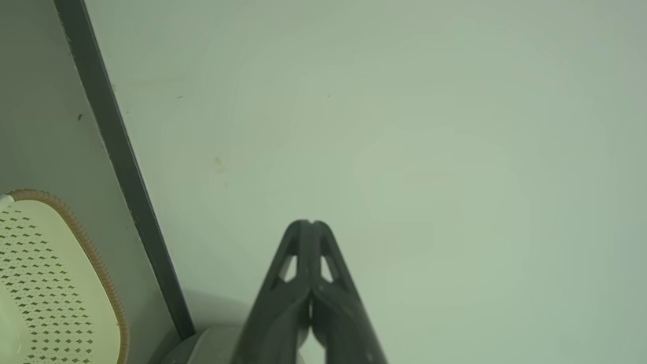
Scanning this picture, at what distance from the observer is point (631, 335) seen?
733 millimetres

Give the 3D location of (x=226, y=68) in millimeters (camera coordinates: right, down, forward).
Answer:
(-156, -181, 631)

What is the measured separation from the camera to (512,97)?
60.4 cm

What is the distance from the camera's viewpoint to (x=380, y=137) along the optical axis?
2.144ft

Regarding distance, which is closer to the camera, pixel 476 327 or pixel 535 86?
pixel 535 86

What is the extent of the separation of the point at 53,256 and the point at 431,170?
22.53 inches

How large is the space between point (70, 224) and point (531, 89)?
0.651 meters

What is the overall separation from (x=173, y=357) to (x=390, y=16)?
2.725 ft

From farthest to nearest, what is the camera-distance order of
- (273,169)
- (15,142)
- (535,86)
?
(273,169)
(535,86)
(15,142)

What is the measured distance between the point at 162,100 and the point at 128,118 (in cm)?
7.6

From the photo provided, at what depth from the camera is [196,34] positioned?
61.3cm

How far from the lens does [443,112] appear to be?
630mm

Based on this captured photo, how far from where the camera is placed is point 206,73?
63.5cm

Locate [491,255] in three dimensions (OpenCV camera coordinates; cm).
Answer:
(31.4, 13.9, 70.8)

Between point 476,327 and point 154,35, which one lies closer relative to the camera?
point 154,35

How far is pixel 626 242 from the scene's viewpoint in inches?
26.05

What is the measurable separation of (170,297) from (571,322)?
0.839 m

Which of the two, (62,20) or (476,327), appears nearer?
(62,20)

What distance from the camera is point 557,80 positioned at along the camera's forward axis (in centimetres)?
58.6

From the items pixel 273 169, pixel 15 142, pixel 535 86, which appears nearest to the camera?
pixel 15 142

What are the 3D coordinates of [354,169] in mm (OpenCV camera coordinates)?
(56, -19, 678)

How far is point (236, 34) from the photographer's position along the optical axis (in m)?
0.611

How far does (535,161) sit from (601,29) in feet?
0.660
